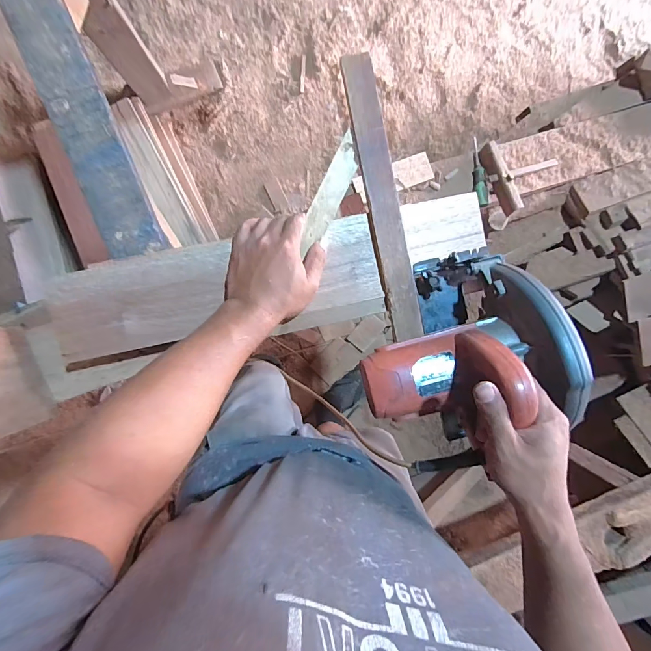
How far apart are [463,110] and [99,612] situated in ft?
5.097

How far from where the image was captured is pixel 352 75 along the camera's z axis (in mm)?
471

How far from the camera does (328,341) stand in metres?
1.342

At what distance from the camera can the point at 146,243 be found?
0.566 meters

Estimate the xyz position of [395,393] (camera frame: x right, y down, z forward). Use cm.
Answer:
(7.9, 7.5, 40.4)

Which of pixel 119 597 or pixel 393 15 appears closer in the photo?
pixel 119 597

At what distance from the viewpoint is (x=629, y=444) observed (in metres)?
1.041

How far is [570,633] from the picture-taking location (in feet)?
0.999

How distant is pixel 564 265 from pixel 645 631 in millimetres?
1060

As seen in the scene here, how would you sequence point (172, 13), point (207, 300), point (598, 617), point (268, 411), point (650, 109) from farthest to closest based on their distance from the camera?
point (172, 13), point (650, 109), point (268, 411), point (207, 300), point (598, 617)

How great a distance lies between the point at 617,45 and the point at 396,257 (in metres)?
1.618

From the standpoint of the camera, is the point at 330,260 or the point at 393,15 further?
the point at 393,15

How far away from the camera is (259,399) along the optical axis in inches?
27.13

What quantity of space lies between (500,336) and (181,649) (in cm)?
38.8

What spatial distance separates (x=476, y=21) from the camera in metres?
1.297

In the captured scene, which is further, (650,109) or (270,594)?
(650,109)

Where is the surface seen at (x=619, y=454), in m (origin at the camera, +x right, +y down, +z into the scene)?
(0.892, 0.391, 1.059)

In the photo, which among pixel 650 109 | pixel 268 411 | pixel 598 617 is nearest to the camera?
pixel 598 617

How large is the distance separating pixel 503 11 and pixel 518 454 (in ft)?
5.323

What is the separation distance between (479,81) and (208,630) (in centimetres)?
162.7

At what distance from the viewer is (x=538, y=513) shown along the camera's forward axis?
0.318 metres

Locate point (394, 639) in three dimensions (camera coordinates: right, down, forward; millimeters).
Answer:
(37, 168, 189)

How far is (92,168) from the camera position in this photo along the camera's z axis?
21.74 inches
